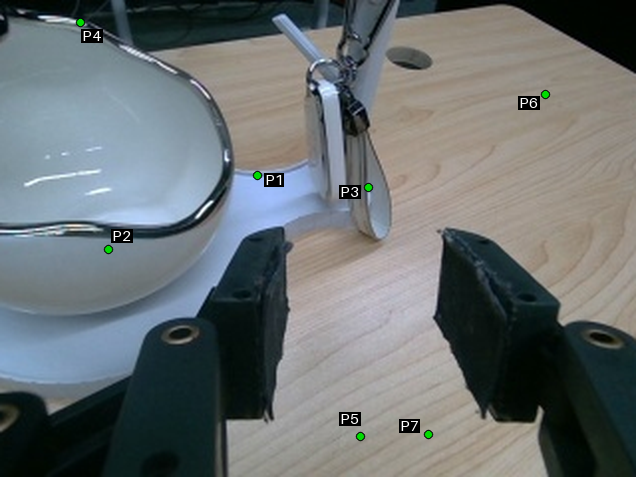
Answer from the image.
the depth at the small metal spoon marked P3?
Seen from the camera, the small metal spoon marked P3 lies at a depth of 25.1 centimetres.
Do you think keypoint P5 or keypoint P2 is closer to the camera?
Between keypoint P5 and keypoint P2, the one more in the foreground is keypoint P2.
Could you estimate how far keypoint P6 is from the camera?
The camera sees keypoint P6 at a depth of 43.3 centimetres.
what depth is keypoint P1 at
Keypoint P1 has a depth from the camera of 28.8 centimetres.
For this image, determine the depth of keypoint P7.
Along the camera's viewing axis, keypoint P7 is 20.4 centimetres out.
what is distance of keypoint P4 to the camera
From the viewpoint of this photo, keypoint P4 is 19.8 centimetres away.
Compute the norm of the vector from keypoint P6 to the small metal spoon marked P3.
distance from keypoint P6 to the small metal spoon marked P3 is roughly 29.5 centimetres
